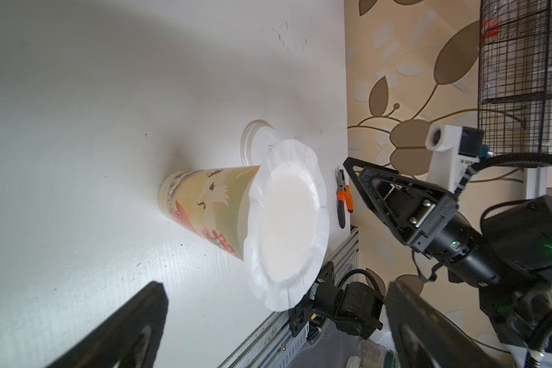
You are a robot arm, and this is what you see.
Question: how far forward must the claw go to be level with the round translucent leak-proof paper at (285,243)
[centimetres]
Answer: About 6.3 cm along the axis.

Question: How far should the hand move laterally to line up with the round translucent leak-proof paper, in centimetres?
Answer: About 0.6 cm right.

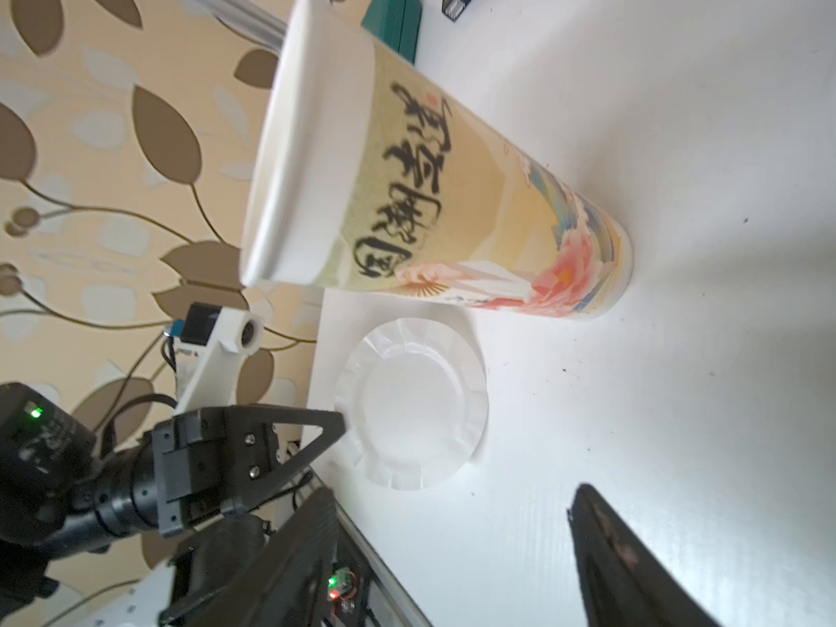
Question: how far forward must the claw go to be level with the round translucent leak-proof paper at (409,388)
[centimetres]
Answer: About 20.1 cm along the axis.

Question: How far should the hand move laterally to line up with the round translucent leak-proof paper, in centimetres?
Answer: About 3.5 cm left.

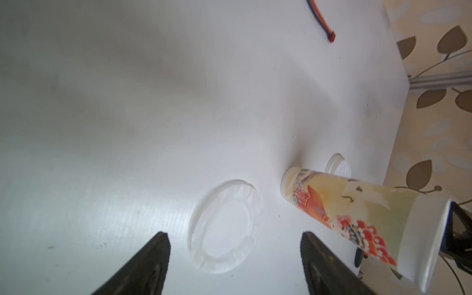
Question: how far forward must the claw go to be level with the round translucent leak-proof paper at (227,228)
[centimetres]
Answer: About 9.2 cm along the axis.

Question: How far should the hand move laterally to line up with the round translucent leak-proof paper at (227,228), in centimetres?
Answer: About 1.2 cm left.

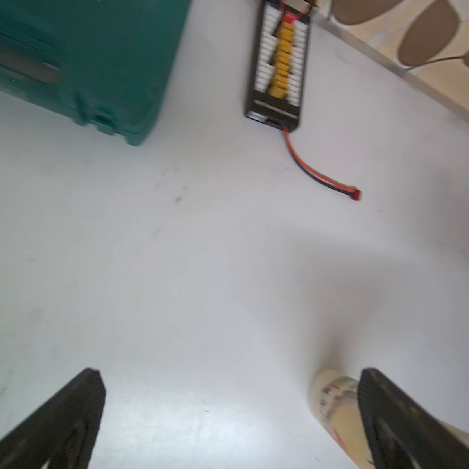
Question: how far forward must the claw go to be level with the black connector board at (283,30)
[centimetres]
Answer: About 30.5 cm along the axis.

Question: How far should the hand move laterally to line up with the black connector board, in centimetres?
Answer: About 6.0 cm right.

